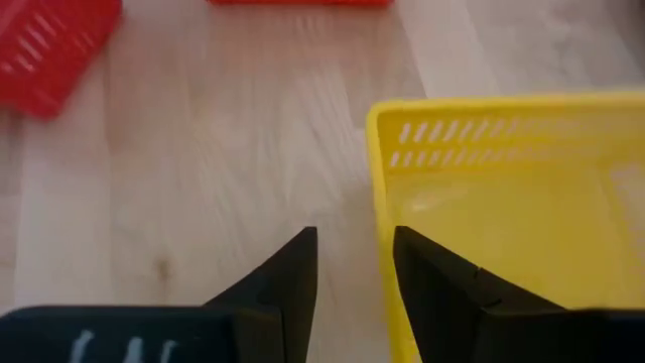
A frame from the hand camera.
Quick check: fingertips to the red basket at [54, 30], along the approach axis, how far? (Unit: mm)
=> 85 millimetres.
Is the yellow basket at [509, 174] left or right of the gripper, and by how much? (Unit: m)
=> 0.089 metres right.
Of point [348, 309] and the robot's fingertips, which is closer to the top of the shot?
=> The robot's fingertips.
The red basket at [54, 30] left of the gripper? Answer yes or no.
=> Yes.
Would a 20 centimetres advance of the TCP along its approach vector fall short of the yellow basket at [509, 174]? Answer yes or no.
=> No.
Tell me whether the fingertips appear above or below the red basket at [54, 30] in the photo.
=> Below.
